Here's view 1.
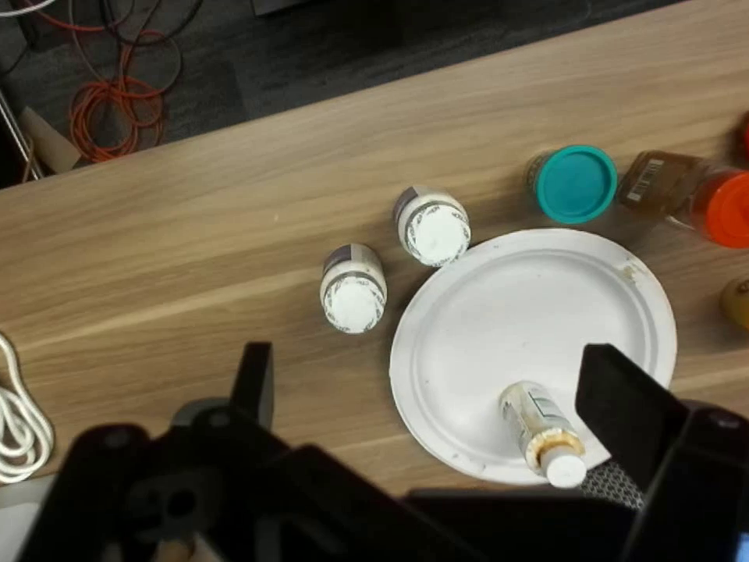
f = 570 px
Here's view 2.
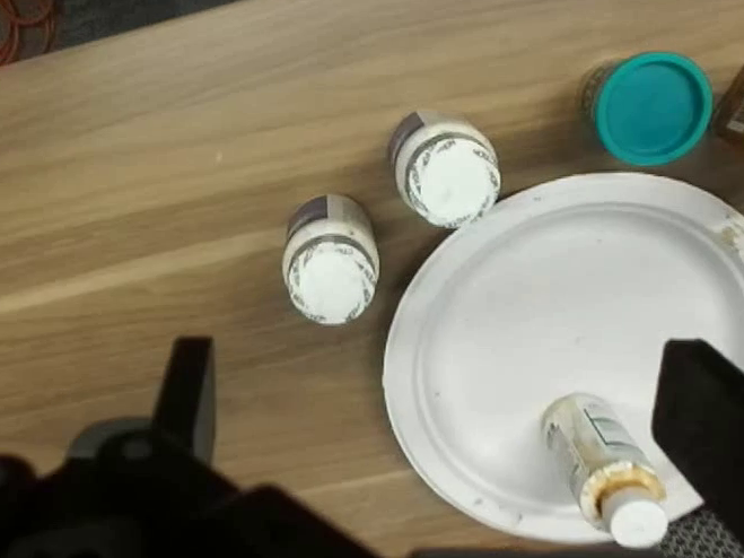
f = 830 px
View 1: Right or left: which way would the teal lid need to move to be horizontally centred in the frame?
left
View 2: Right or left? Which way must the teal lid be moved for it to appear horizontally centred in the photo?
left
